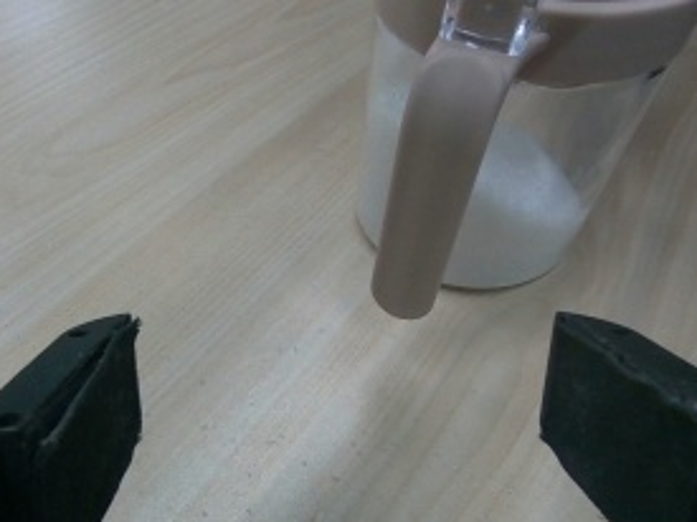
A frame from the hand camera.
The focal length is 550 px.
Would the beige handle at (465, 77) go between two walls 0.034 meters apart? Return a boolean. true
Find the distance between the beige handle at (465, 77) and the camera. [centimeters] 10.7 centimeters
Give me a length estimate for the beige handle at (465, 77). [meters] 0.066 meters
